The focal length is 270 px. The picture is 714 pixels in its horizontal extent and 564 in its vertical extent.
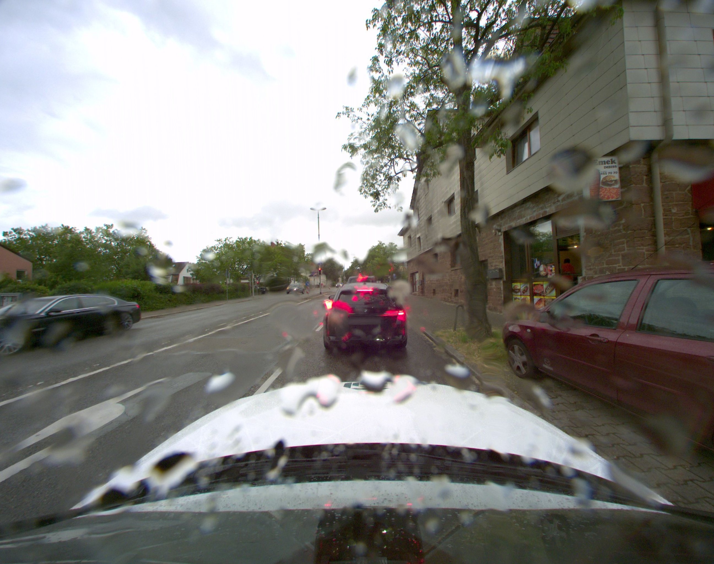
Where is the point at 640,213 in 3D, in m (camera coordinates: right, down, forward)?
(5.54, -1.32, 5.31)

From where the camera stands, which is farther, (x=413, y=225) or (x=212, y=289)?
(x=212, y=289)

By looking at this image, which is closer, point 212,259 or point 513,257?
point 513,257

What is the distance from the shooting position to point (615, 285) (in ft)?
7.90

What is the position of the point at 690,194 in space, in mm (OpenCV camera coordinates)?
(6478, -1680, 5266)

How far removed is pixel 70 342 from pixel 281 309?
27.0 feet

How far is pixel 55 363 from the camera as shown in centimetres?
551

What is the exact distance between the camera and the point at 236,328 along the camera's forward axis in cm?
900

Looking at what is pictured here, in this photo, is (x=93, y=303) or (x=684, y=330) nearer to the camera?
(x=684, y=330)

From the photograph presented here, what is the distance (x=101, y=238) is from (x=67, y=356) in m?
60.4

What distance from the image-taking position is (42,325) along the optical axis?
730 cm

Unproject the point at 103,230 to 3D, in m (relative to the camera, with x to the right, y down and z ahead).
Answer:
(-47.56, -9.13, 49.23)

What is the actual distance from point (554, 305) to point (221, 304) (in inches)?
957

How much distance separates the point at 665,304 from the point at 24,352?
41.2 ft

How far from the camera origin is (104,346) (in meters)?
7.14

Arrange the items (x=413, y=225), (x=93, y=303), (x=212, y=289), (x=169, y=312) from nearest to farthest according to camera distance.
(x=93, y=303)
(x=169, y=312)
(x=413, y=225)
(x=212, y=289)

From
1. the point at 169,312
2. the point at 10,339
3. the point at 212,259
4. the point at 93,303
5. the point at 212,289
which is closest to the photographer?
the point at 10,339

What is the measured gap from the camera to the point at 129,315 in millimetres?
10028

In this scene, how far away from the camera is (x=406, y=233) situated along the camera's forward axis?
25.7 m

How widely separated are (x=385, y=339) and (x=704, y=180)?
6738mm

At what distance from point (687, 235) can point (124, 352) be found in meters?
12.2

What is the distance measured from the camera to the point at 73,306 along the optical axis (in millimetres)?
9389

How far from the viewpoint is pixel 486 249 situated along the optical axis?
11040mm
